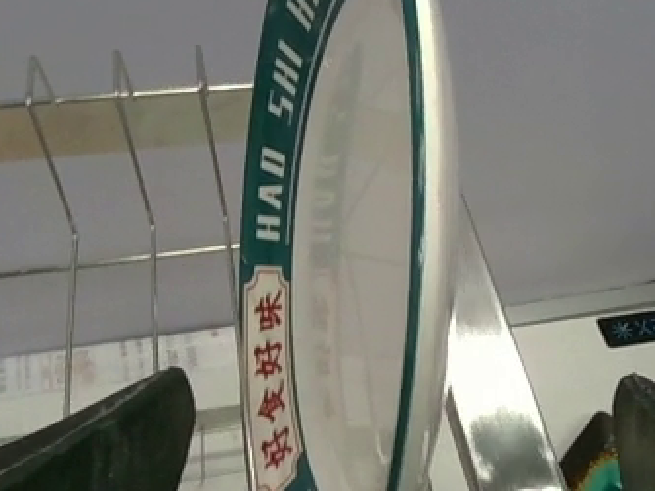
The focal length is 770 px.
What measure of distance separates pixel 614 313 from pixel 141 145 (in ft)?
1.711

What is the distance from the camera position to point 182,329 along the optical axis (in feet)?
2.256

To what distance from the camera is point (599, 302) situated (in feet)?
2.341

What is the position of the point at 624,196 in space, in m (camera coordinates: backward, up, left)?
(-0.637, 0.043, -0.255)

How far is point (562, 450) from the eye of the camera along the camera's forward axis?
602 millimetres

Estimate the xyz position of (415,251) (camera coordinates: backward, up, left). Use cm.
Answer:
(-11.8, -0.1, -1.4)

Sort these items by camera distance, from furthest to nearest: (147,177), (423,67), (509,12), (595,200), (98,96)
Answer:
(595,200) → (147,177) → (509,12) → (98,96) → (423,67)

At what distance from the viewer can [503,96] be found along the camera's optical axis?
21.13 inches

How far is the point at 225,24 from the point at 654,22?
28.1 centimetres

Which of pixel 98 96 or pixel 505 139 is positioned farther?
pixel 505 139

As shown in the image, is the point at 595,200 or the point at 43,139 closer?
the point at 43,139

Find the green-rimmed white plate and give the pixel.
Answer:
[335, 276]

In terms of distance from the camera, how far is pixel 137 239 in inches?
23.45

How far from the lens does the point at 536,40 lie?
503 mm

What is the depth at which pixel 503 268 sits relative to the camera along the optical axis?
68.9cm

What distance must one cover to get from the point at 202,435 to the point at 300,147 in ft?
1.389

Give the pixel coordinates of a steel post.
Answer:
(503, 472)

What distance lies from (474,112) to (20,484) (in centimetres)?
48.8

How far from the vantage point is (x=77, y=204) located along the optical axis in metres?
0.560
